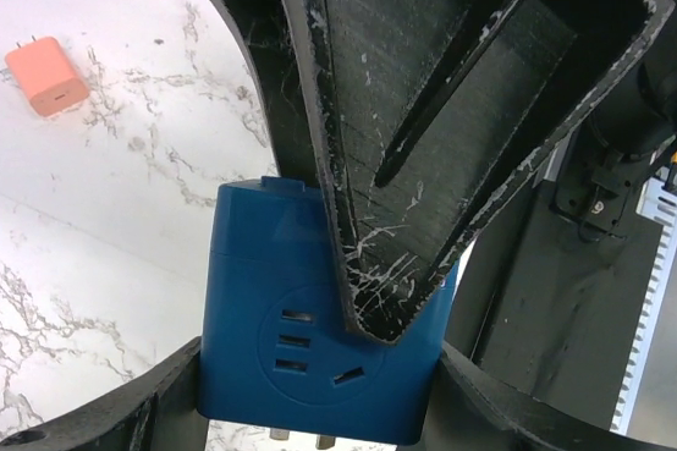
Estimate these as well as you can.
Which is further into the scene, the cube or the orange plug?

the orange plug

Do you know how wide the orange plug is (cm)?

~4.1 cm

